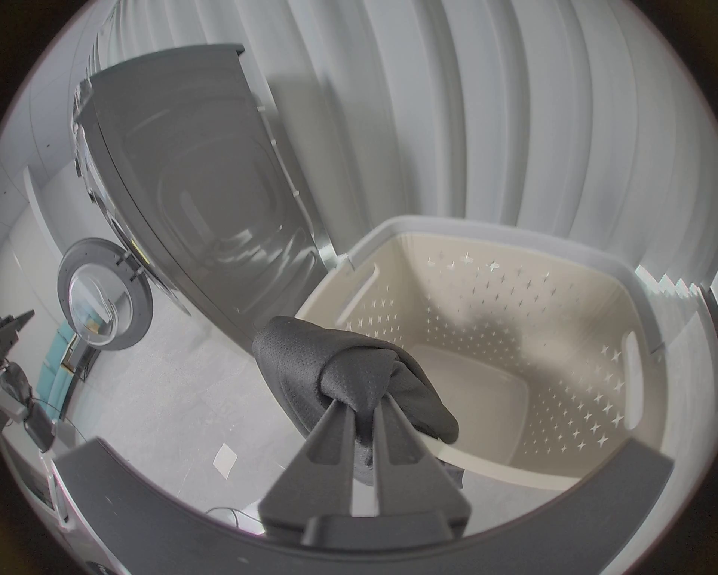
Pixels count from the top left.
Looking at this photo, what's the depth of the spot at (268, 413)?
~45.9 cm

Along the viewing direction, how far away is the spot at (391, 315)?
~36.3 cm

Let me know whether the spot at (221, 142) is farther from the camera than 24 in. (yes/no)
no

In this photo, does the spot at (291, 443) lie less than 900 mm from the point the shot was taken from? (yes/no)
yes

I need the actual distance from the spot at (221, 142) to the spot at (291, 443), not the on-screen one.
~71.0 cm

